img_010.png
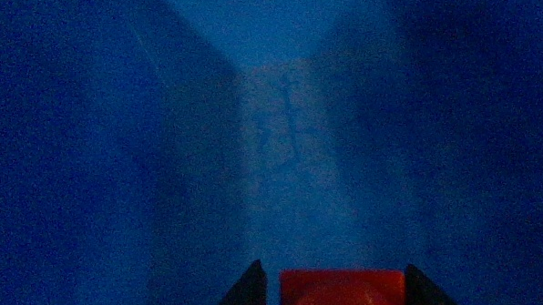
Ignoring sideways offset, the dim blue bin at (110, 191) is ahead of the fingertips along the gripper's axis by 0.13 meters.
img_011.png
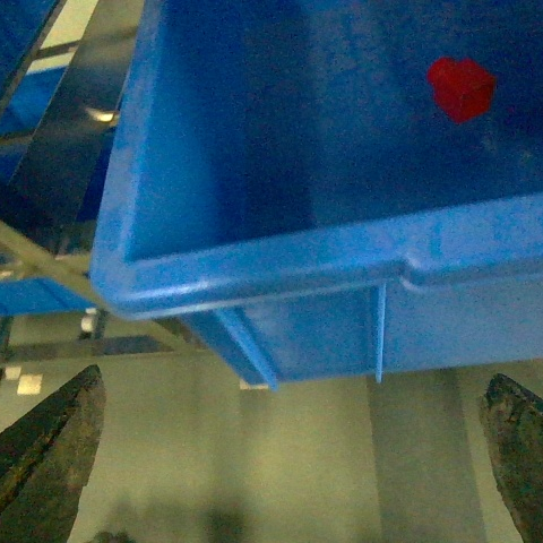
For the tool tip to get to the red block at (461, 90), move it 0.16 meters to the right, 0.02 meters up and 0.33 meters forward.
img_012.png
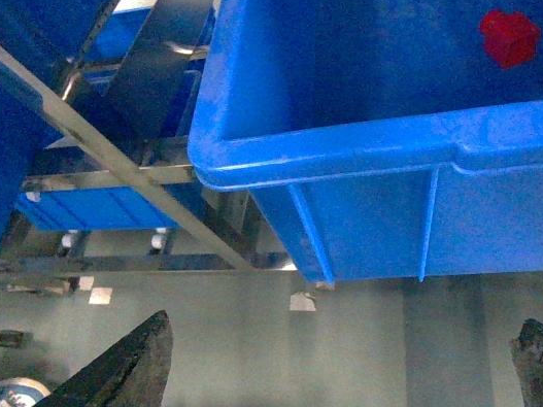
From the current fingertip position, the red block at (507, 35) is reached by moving 0.18 meters to the right, 0.04 meters up and 0.35 meters forward.
